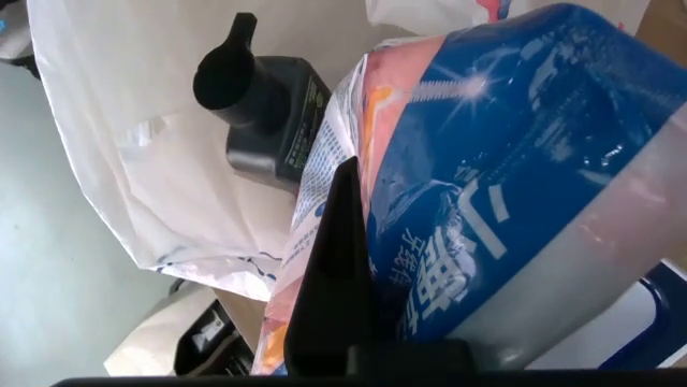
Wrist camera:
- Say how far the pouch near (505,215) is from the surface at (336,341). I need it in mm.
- Around 39 mm
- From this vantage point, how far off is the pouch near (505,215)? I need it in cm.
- Around 5.5 cm
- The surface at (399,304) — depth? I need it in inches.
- Around 2.9 in
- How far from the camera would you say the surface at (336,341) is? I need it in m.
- Around 0.069 m
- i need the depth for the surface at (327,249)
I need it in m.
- Around 0.086 m
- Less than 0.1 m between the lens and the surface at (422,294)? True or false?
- True
